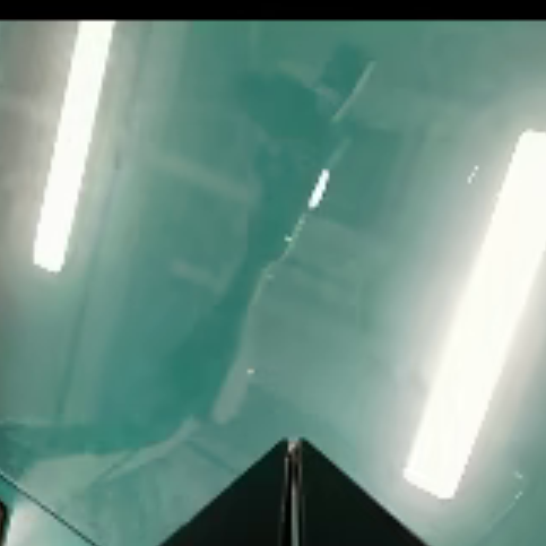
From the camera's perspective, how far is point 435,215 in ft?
1.332

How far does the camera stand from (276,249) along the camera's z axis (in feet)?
1.495

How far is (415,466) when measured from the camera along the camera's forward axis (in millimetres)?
408

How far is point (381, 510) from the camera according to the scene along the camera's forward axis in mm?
124

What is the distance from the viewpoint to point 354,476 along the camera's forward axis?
427 mm

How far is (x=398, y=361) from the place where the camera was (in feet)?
1.358

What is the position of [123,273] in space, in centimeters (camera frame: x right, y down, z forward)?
(-10.0, 0.0, 52.1)

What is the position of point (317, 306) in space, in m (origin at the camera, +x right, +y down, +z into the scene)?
(0.025, 0.019, 0.441)

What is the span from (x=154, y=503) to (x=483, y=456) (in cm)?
22.9

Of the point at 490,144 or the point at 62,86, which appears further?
the point at 62,86

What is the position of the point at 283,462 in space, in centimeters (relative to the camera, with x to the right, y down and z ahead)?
(0.2, 3.7, 14.9)

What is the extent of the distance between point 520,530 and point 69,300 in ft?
1.100

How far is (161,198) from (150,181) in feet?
0.047

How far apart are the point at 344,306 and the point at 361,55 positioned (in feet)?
0.441

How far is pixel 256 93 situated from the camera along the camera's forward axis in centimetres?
46.6

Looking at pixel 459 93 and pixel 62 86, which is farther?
pixel 62 86

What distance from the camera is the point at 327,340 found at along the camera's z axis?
437 mm

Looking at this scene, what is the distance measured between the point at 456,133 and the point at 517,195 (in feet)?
0.147

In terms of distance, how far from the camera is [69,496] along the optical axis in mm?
555

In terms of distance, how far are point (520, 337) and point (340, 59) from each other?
0.178m

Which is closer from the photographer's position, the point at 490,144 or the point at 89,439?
the point at 490,144
